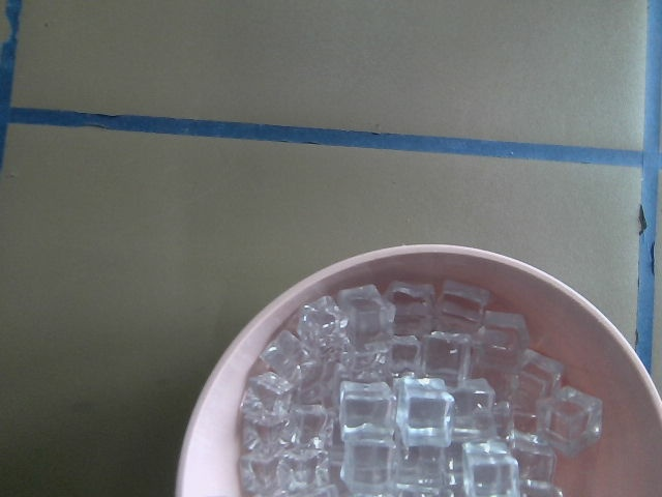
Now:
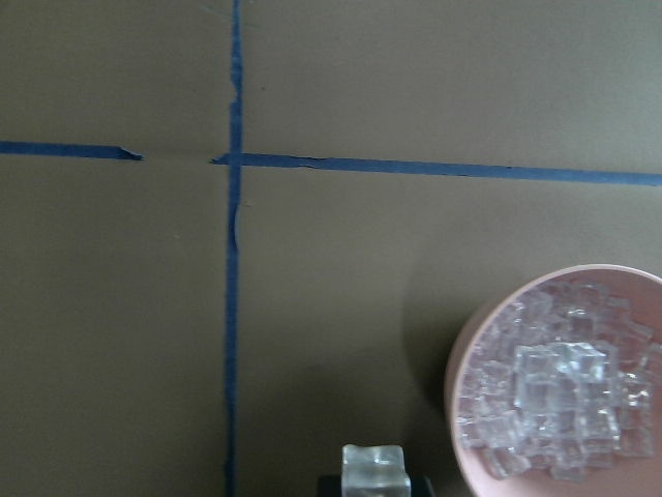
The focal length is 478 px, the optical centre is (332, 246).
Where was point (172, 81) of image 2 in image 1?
out of view
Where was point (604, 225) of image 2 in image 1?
[513, 217]
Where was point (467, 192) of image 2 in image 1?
[313, 165]
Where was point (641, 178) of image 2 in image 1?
[567, 154]
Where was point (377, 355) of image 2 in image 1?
[177, 392]
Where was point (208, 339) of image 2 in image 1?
out of view
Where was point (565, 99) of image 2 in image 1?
[453, 46]
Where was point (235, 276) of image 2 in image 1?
out of view
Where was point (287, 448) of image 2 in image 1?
out of view
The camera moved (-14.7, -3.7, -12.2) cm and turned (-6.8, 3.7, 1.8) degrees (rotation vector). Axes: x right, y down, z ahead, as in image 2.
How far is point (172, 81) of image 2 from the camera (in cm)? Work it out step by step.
Match in image 1: out of view, so can't triangulate
Depth ≈ 38.5 cm
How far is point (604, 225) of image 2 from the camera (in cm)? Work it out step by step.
Match in image 1: (513, 217)
Lens distortion: small
Without the rotation = (513, 217) rotated by (6.8, -3.7, -1.8) degrees = (479, 155)
Parallax in x = 479 − 604 = -125 px
Pixels from centre = 479 − 332 = 147 px
Depth = (focal length × move right − pixels from centre × move ahead) / parallax = (478 × (-14.7) − 147 × (-12.2)) / (-125) = (-7026.6 − (-1793.4)) / (-125) = -5233.2 / (-125) = 41.9 cm
